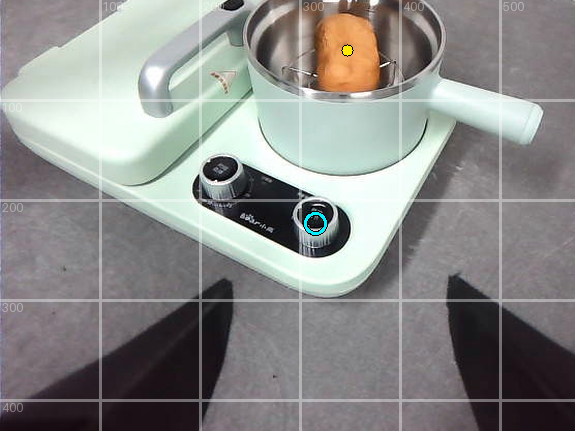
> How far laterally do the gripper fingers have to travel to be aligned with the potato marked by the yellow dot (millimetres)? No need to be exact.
Right: 6 mm.
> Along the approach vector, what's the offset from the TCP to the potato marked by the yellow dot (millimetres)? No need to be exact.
263 mm.
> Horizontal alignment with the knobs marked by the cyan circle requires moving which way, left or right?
Left.
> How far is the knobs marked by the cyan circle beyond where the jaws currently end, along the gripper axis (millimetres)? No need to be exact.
195 mm.
